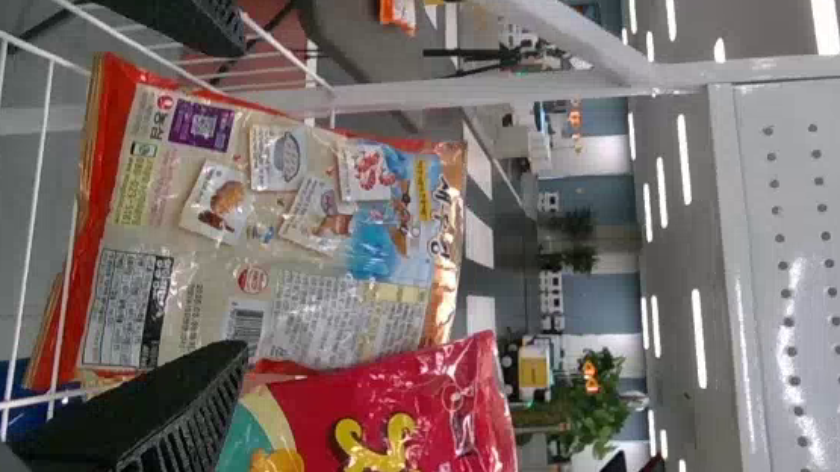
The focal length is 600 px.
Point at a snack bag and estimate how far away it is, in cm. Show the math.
Position in the image: (220, 230)
Edges: (79, 217), (460, 258)
Span in the image = sqrt((460 - 79)**2 + (258 - 217)**2) = 383 px
True span ~ 20.4 cm
Distance from the camera = focal length * true span / span in the image = 600 * 20.4 / 383 = 32.0 cm
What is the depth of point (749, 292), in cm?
35.1
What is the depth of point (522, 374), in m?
6.765
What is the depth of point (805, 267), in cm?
35.3
